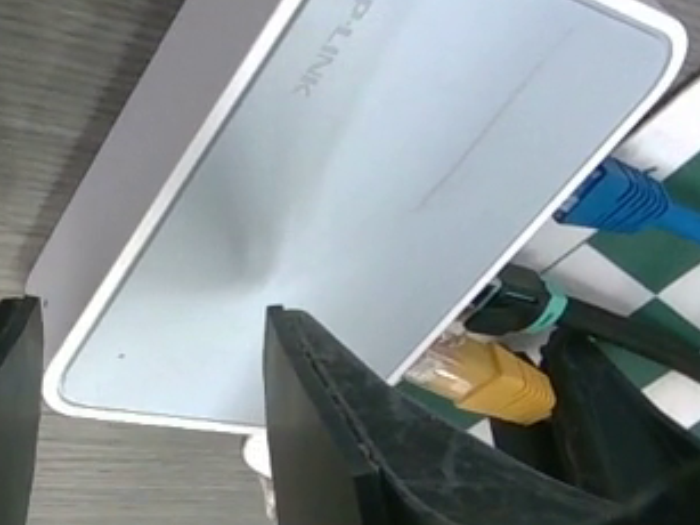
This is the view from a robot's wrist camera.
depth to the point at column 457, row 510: 7.4cm.
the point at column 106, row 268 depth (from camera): 14.6cm.
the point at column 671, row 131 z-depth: 20.5cm.
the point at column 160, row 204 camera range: 13.8cm.
